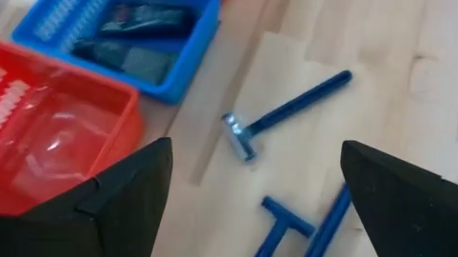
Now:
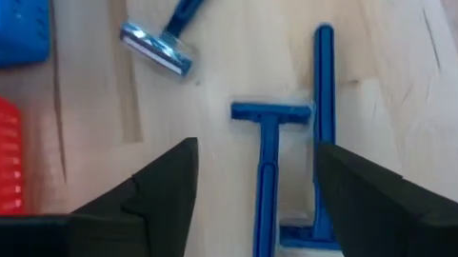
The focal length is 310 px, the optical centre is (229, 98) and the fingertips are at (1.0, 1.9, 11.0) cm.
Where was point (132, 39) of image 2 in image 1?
[225, 123]
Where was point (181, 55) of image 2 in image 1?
[251, 147]
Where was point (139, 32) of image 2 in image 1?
[231, 120]
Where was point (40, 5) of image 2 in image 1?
[189, 74]
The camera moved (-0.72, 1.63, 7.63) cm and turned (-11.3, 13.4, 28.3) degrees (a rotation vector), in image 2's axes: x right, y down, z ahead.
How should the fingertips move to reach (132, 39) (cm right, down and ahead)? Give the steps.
Match in image 1: (225, 123)
Lens distortion: small
Corrected for the turn = (225, 123) rotated by (11.3, -13.4, -28.3) degrees = (151, 81)
Parallax in y = 81 − 39 = 42 px
Pixels from centre = 81 − 98 = -17 px
Depth = (focal length × move down − pixels from centre × move ahead) ÷ parallax = (310 × 1.63 − (-17) × 7.63) ÷ 42 = (505.3 − (-129.71)) ÷ 42 = 635.01 ÷ 42 = 15.1 cm
Right of the camera = (x − centre x) × depth ÷ focal length = (132 − 229) × 15.1 ÷ 310 = -4.7 cm
Down from the camera = (y − centre y) × depth ÷ focal length = (39 − 98) × 15.1 ÷ 310 = -2.9 cm
From the fingertips = (right, down, depth) − fingertips = (-4.7, -2.9, 15.1) − (1.0, 1.9, 11.0) = (-5.7, -4.8, 4.1) cm
Between the fingers? no
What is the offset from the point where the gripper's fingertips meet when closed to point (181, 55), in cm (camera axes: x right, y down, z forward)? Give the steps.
Match in image 1: (251, 147)
Lens distortion: small
Corrected for the turn = (251, 147) rotated by (11.3, -13.4, -28.3) degrees = (187, 89)
Parallax in y = 89 − 55 = 34 px
Pixels from centre = 89 − 98 = -9 px
Depth = (focal length × move down − pixels from centre × move ahead) ÷ parallax = (310 × 1.63 − (-9) × 7.63) ÷ 34 = (505.3 − (-68.67)) ÷ 34 = 573.97 ÷ 34 = 16.9 cm
Right of the camera = (x − centre x) × depth ÷ focal length = (181 − 229) × 16.9 ÷ 310 = -2.6 cm
Down from the camera = (y − centre y) × depth ÷ focal length = (55 − 98) × 16.9 ÷ 310 = -2.3 cm
From the fingertips = (right, down, depth) − fingertips = (-2.6, -2.3, 16.9) − (1.0, 1.9, 11.0) = (-3.6, -4.2, 5.9) cm
Between the fingers? no
